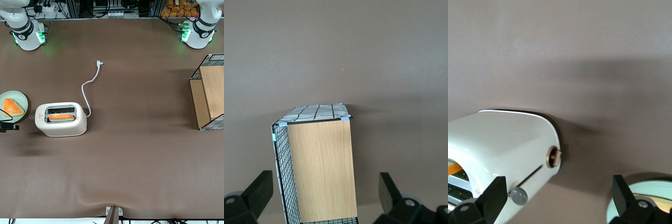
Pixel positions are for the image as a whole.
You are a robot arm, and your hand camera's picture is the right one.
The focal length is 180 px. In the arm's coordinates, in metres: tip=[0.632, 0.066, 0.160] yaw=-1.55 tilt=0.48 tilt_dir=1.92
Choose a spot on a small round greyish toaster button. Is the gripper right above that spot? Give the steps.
Small round greyish toaster button: at (518, 195)
Going straight down, the gripper lands at: (612, 118)
Gap right in the picture ≈ -0.075 m
Gap up in the picture ≈ -0.066 m
Picture right, in the arm's axes = (cos(yaw), sin(yaw)) = (cos(-1.55), sin(-1.55)) = (0.021, -1.000)
Picture up, in the arm's axes = (-sin(yaw), cos(yaw)) = (1.000, 0.021)
Move = gap right × picture right + gap up × picture up = -0.075 × (0.021, -1.000) + (-0.066) × (1.000, 0.021) = (-0.068, 0.074) m
Goal = tip + move = (0.632, 0.066) + (-0.068, 0.074) = (0.564, 0.140) m
Length of the move = √((-0.068)² + 0.074²) = 0.100 m
Lined up (within 0.02 m)? 0.100 ≥ 0.02, so no
